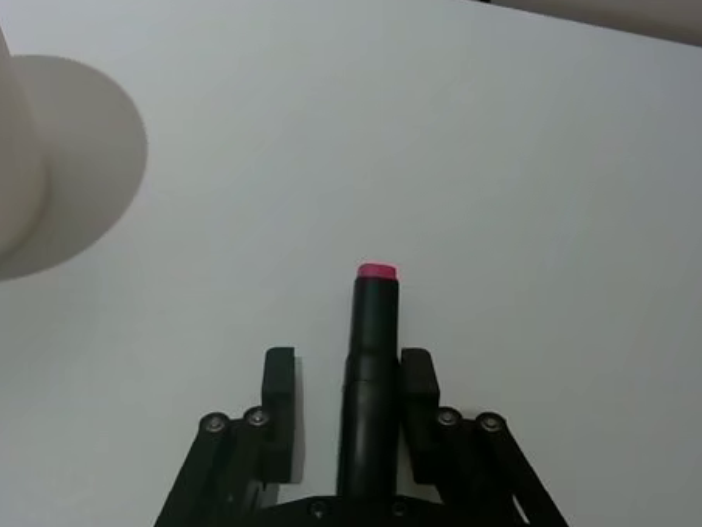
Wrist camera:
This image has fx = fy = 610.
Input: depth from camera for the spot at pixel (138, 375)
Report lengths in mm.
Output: about 175 millimetres
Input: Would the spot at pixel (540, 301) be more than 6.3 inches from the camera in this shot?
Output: yes
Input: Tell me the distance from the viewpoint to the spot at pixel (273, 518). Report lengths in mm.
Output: about 117 millimetres
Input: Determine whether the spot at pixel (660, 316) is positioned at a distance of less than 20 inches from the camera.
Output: yes
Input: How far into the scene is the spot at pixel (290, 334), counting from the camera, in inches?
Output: about 7.4 inches
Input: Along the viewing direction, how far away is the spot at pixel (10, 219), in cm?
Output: about 17.4 centimetres
